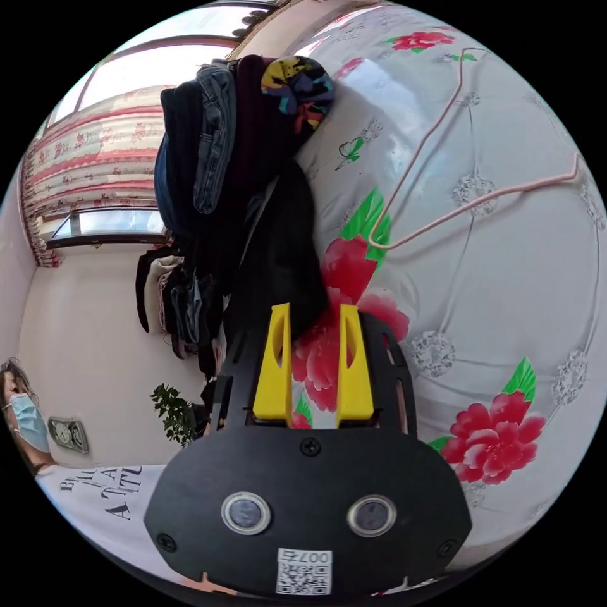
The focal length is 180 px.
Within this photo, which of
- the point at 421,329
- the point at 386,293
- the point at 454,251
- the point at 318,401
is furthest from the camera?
the point at 318,401

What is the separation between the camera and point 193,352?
1.362 meters

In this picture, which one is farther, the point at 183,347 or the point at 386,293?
the point at 183,347

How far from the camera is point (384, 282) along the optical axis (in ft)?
0.469

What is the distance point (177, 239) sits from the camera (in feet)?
1.546

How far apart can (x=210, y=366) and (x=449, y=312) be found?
50.46 inches

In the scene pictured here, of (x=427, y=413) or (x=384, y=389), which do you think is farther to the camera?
(x=427, y=413)

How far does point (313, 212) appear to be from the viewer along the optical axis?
0.747 ft

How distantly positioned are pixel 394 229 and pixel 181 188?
39.7cm

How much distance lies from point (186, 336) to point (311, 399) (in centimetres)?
82.4

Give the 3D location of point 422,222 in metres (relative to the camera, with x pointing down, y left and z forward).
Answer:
(-0.068, -0.093, 0.110)

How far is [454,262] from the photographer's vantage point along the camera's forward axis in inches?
3.68

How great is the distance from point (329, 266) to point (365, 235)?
0.057m

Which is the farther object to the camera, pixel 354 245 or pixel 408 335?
pixel 354 245

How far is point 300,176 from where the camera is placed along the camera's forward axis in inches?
9.49

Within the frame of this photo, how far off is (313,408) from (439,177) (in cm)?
28.8

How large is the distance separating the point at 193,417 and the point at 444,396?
1.185 meters

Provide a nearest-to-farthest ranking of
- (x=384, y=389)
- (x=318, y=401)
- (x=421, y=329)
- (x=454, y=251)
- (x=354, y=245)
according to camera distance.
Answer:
(x=384, y=389) < (x=454, y=251) < (x=421, y=329) < (x=354, y=245) < (x=318, y=401)

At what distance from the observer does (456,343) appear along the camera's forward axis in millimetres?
93

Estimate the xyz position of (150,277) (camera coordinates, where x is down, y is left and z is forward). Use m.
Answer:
(-0.139, 0.664, 0.590)

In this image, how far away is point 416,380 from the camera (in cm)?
11.5

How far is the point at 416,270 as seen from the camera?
11.8 centimetres

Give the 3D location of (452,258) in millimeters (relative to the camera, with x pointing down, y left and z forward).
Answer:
(-35, -103, 94)
